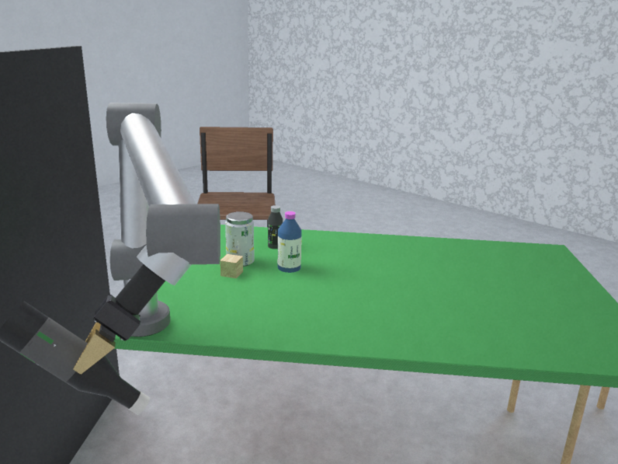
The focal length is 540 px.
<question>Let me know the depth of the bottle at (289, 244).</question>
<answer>1.54 m</answer>
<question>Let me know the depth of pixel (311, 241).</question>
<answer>1.80 m</answer>
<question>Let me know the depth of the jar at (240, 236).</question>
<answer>1.56 m</answer>
